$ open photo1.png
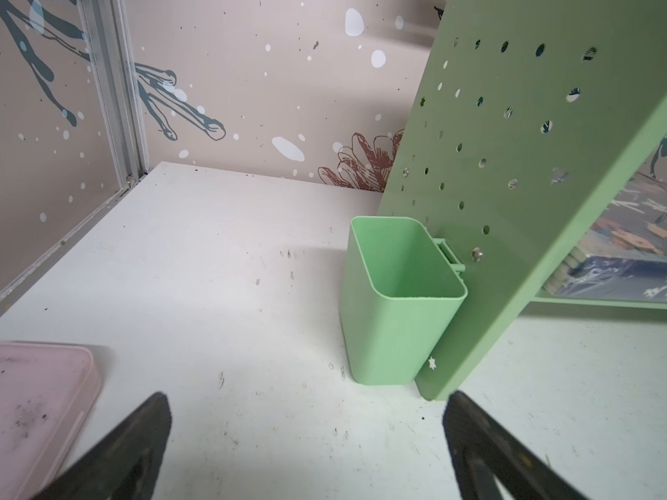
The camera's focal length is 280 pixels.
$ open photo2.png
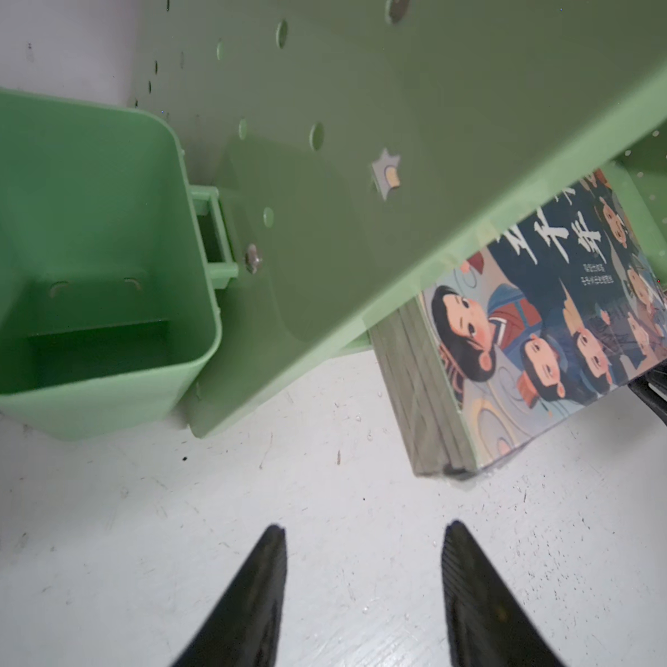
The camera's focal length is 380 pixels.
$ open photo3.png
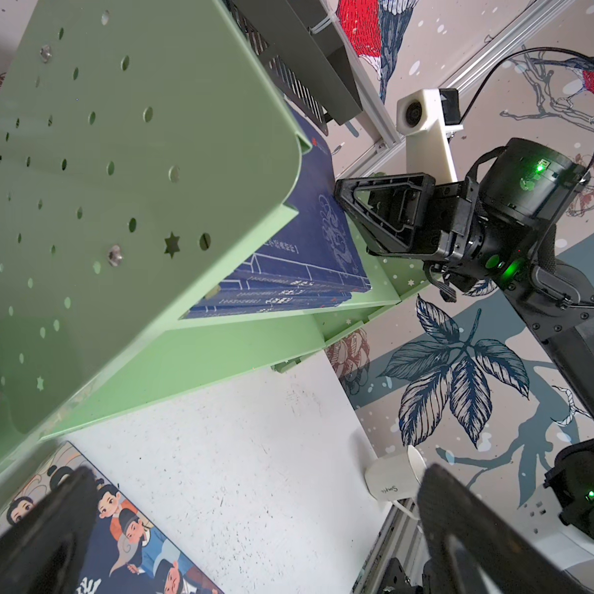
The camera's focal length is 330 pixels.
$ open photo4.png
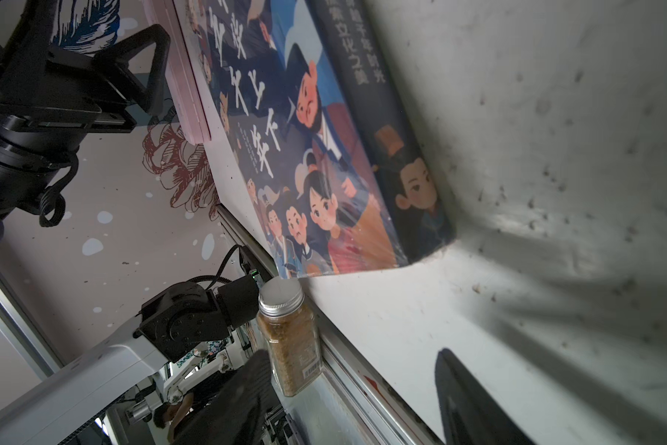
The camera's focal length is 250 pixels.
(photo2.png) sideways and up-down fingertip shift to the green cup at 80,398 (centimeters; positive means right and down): [-7.8, -2.3]
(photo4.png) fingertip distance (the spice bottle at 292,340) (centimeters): 16.7
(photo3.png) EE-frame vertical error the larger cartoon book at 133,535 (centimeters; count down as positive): 25.1
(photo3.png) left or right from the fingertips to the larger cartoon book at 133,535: left
